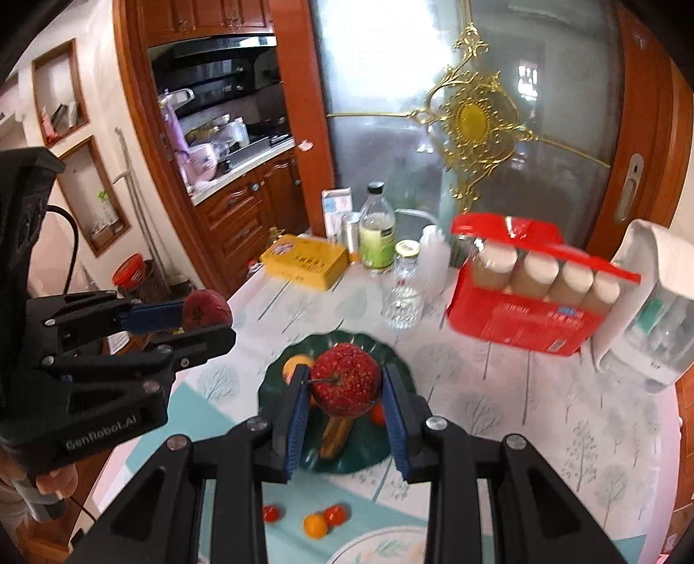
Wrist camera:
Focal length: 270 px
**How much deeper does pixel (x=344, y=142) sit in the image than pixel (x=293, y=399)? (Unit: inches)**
Around 18.5 inches

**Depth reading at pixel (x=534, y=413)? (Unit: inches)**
Around 12.8 inches

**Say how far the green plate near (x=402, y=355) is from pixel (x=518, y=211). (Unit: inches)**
Around 14.9 inches

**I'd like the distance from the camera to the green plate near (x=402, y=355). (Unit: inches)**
Around 17.5 inches

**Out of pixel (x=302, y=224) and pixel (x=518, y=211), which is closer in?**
Pixel (x=518, y=211)

